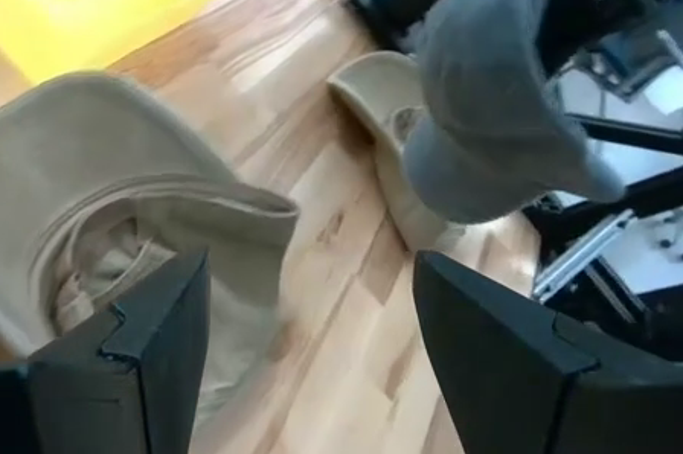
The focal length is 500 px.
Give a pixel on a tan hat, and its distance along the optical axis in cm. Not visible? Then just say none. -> (x=101, y=229), 30.7 cm
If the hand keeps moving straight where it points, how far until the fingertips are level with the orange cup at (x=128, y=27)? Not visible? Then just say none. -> none
